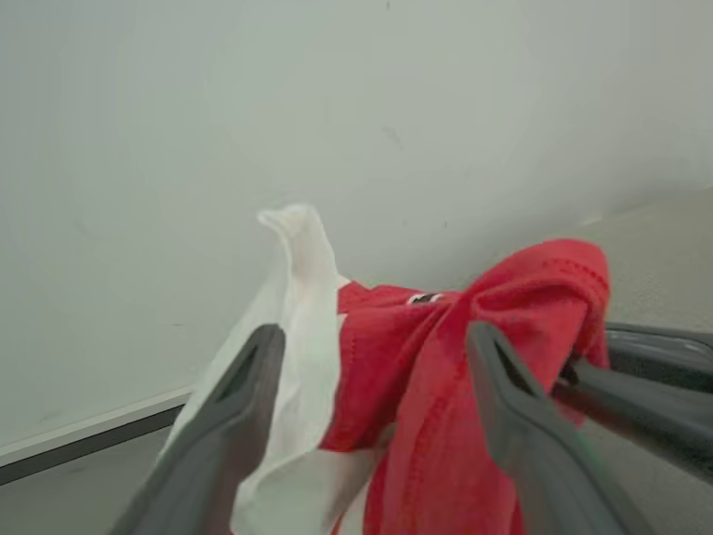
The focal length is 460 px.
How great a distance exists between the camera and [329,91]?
2.037 ft

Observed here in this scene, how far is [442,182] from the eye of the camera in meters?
0.793

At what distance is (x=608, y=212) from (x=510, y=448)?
1166mm

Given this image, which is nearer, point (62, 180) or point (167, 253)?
point (62, 180)

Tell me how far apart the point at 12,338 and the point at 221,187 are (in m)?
0.329

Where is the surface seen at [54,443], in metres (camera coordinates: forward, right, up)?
(0.656, -0.451, -0.262)

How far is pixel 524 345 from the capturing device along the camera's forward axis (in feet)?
0.368

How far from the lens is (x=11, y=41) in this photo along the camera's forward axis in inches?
17.51

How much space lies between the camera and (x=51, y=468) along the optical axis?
67.9cm

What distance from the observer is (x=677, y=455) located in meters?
0.118

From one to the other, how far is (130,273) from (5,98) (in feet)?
0.772

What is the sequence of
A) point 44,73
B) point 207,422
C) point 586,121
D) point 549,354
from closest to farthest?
1. point 207,422
2. point 549,354
3. point 44,73
4. point 586,121

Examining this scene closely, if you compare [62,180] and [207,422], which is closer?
[207,422]

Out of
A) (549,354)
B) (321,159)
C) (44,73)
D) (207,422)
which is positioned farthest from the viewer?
(321,159)

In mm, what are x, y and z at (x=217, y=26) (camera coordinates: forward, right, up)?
(524, -155, 268)

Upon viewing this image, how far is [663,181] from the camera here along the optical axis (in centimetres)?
113.6

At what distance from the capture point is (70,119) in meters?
0.497

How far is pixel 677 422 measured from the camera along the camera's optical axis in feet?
0.379

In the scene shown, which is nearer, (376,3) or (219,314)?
(376,3)

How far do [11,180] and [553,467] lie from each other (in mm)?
602

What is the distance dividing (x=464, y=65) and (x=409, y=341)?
0.670m

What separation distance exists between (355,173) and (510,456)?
64.6cm

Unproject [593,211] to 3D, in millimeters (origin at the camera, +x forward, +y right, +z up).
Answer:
(1047, 548, 129)
